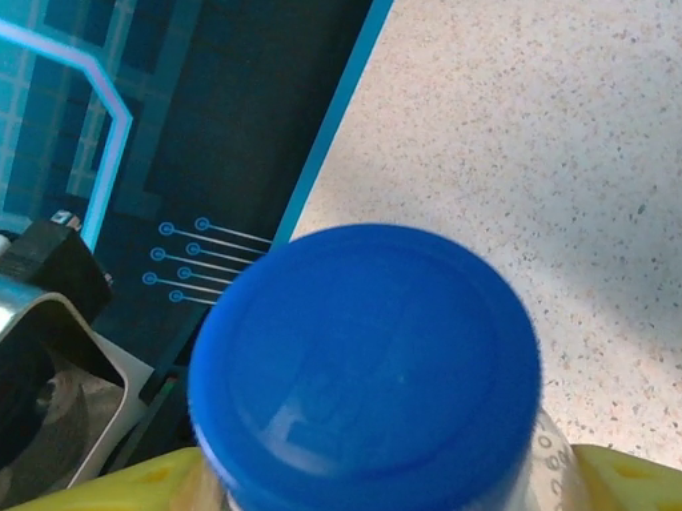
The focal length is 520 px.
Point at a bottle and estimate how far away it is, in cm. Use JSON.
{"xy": [386, 457], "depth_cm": 5.4}
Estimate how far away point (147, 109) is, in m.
0.568
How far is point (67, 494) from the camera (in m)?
0.072
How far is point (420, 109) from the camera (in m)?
0.466
